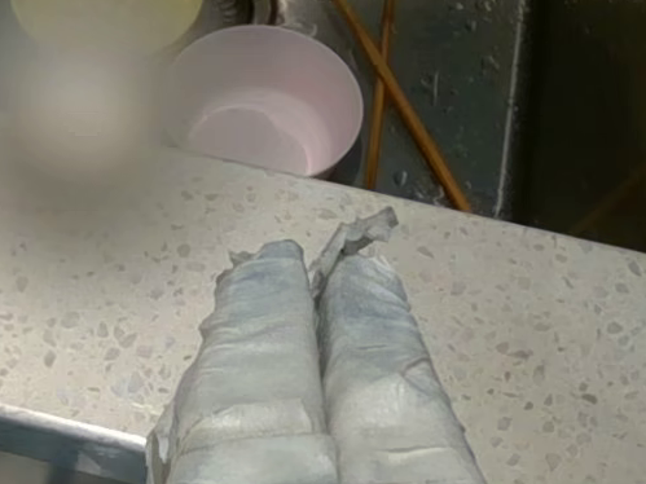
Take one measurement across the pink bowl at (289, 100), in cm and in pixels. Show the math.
Actual span ≈ 12.6 cm
Opposite edges: (167, 75), (361, 116)
Span in the image = sqrt((361 - 167)^2 + (116 - 75)^2) = 198 px
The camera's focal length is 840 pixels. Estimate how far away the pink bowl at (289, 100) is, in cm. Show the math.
Distance = focal length * actual span / span in the image = 840 * 12.6 / 198 = 53.5 cm
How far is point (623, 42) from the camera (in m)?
0.408
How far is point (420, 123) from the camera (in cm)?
53.0
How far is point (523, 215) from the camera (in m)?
0.497
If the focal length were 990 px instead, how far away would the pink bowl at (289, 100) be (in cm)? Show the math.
Distance = focal length * actual span / span in the image = 990 * 12.6 / 198 = 63.0 cm
